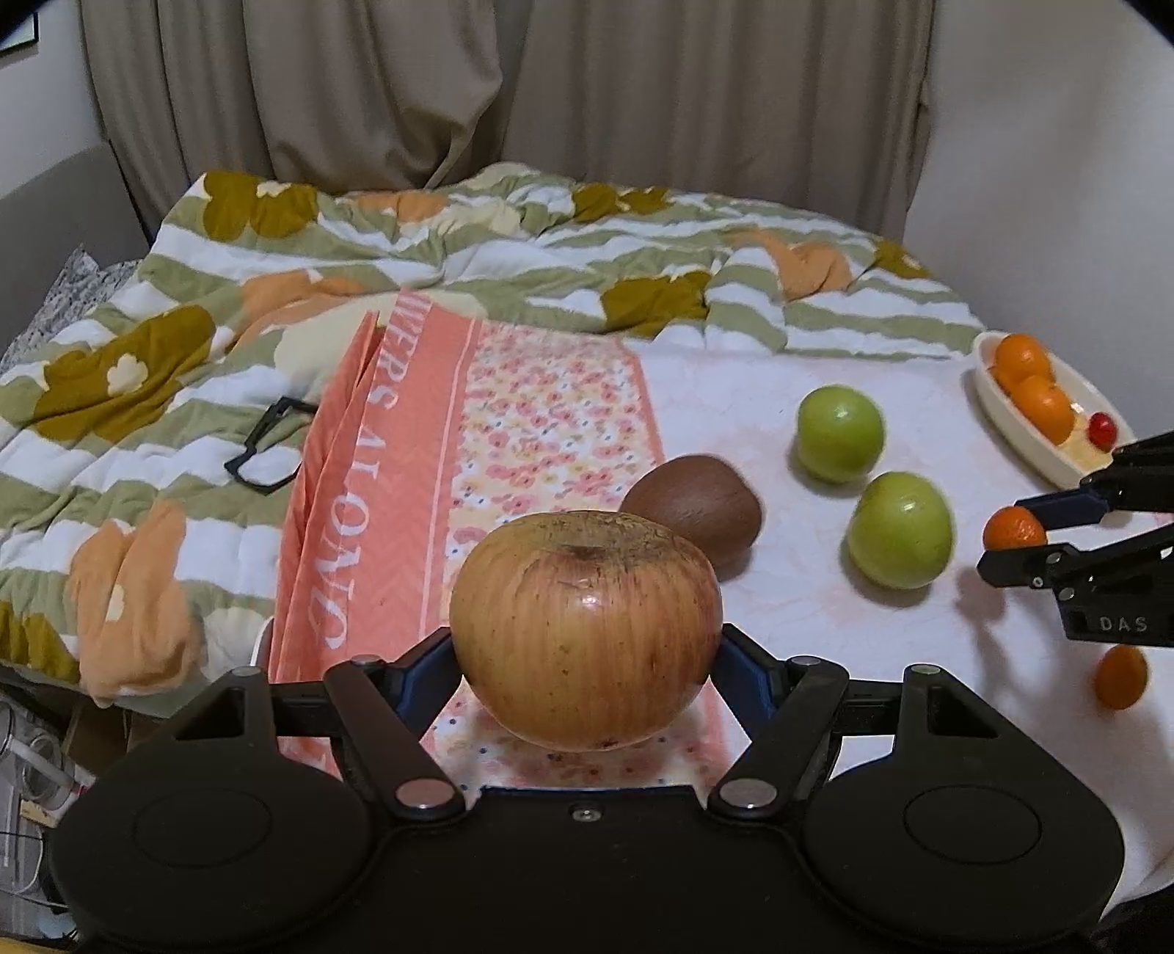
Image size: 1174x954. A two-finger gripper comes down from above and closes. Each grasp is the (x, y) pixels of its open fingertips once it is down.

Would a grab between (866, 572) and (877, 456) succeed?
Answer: No

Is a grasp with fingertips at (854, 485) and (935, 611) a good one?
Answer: Yes

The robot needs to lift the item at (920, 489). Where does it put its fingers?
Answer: [[835, 500], [952, 594]]

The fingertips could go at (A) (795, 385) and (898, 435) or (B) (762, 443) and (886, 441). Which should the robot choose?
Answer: B

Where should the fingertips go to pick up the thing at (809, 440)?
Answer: [[763, 443], [892, 451]]

